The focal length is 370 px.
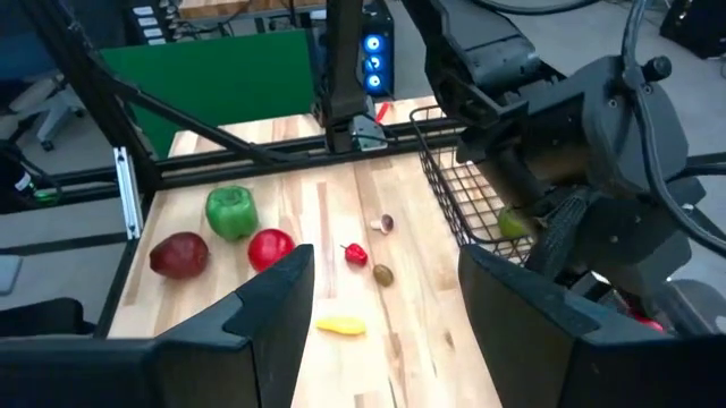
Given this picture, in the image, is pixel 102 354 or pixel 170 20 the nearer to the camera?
pixel 102 354

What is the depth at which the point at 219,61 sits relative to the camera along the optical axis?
1468 mm

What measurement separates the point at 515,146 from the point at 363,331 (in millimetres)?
309

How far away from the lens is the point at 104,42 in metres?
1.525

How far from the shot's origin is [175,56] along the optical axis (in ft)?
4.757

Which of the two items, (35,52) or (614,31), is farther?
(614,31)

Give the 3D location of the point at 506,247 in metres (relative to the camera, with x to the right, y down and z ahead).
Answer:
(0.215, 0.068, 0.549)

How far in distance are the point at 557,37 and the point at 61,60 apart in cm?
321.9

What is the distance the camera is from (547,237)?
0.272m

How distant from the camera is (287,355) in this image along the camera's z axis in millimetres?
79

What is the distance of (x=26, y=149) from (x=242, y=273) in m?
2.597

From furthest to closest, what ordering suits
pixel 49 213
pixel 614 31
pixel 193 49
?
pixel 614 31 > pixel 49 213 > pixel 193 49

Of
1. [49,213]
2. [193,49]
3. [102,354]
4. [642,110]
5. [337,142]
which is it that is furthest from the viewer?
[49,213]

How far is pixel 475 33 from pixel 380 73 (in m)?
2.075

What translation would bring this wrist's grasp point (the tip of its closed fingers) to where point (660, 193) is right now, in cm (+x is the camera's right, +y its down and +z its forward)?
(14.8, -2.3, 8.5)

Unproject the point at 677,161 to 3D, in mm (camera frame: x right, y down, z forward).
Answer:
(178, -23, 206)

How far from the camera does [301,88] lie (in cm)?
155.1

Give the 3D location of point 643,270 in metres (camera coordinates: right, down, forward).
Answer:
(0.174, 0.043, 0.226)

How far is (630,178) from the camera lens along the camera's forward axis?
0.651 feet

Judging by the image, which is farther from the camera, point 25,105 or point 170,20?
point 25,105

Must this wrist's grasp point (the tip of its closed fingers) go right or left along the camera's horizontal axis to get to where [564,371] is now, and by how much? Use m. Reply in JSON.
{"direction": "right", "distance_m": 0.024}

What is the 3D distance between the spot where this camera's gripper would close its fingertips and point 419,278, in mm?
431

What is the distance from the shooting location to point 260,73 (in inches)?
59.06

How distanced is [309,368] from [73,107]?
2.792m

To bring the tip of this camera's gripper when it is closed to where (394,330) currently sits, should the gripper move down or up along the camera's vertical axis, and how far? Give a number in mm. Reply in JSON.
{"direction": "down", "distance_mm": 147}

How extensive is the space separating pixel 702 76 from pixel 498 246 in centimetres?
282.1

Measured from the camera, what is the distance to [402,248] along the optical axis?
0.562 m
